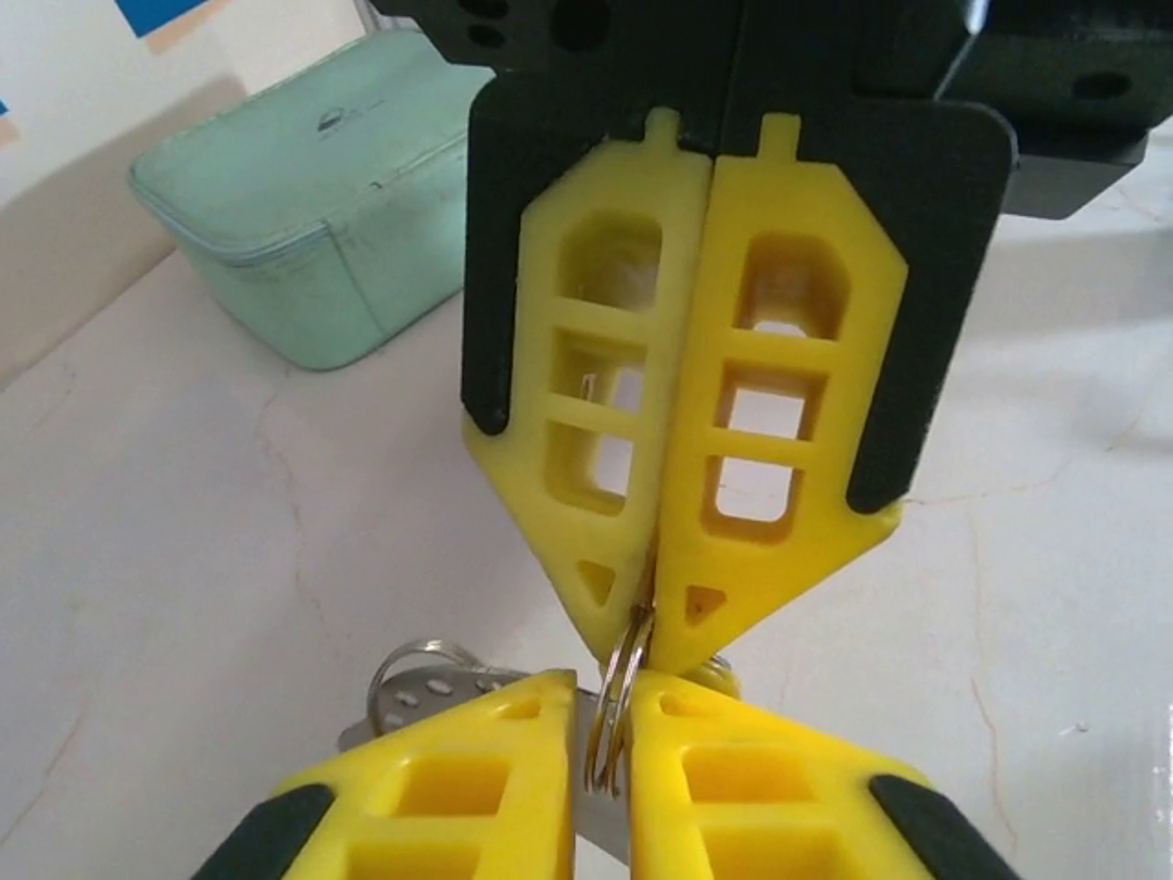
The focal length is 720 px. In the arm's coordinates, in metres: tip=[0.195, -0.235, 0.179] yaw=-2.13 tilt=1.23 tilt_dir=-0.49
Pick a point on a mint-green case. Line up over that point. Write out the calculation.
Mint-green case: pixel (312, 200)
Going straight down, the gripper lands at: (599, 707)
Error right in the image: about -0.173 m
Error up in the image: about 0.335 m
Image right, in the arm's axes = (cos(yaw), sin(yaw)) = (cos(-2.13), sin(-2.13)) = (-0.531, -0.848)
Image up, in the arm's axes = (-sin(yaw), cos(yaw)) = (0.848, -0.531)
Move = error right * image right + error up * image up = -0.173 * (-0.531, -0.848) + 0.335 * (0.848, -0.531) = (0.376, -0.031) m
Goal = tip + move = (0.195, -0.235) + (0.376, -0.031) = (0.571, -0.266) m
Distance to move = sqrt(0.376^2 + (-0.031)^2) = 0.377 m
Already lined up (within 0.02 m)? 0.377 >= 0.02, so no
